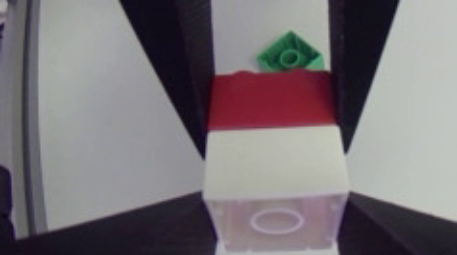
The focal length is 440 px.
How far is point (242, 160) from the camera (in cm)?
10.6
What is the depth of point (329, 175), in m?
0.102
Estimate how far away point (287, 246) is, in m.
0.112
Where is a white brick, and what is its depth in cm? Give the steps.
Location: (275, 194)
Edges: (204, 191), (348, 186)
Apparent size = √((348 − 204)² + (191 − 186)²) = 144 px
True size ≈ 3.4 cm
Distance from the camera = focal length × true size ÷ apparent size = 440 × 3.4 ÷ 144 = 10.4 cm
